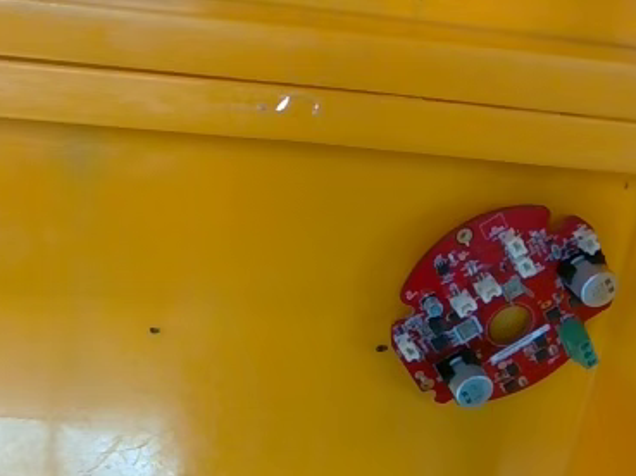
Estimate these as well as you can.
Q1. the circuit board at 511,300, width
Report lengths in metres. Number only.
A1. 0.088

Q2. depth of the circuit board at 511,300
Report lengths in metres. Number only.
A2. 0.273

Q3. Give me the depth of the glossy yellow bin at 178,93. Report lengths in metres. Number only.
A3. 0.182

